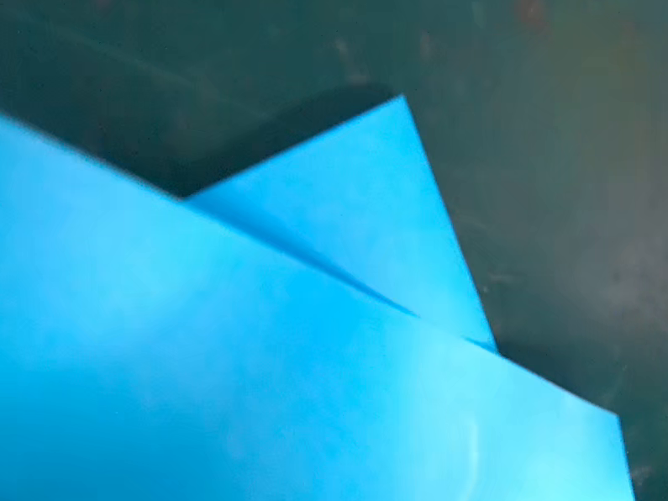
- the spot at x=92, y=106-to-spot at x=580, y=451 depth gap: 2 cm
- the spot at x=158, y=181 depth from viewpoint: 8 cm
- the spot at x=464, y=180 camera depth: 9 cm
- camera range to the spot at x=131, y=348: 7 cm
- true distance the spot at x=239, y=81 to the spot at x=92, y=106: 2 cm
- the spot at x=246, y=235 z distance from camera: 7 cm
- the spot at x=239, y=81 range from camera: 8 cm
